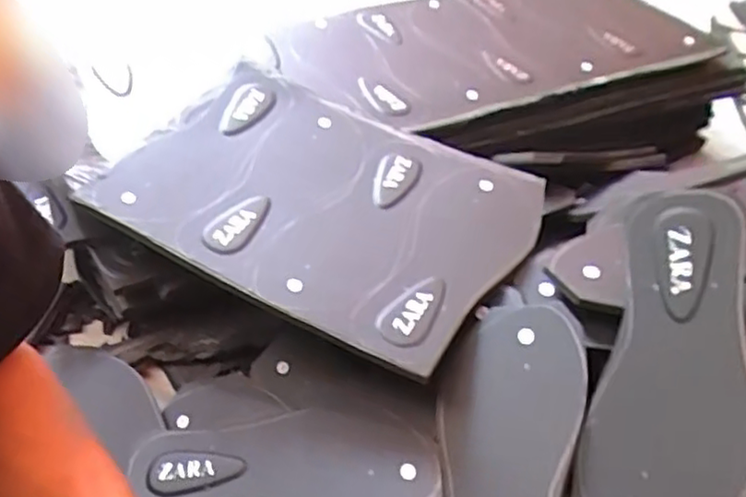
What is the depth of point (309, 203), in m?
0.594
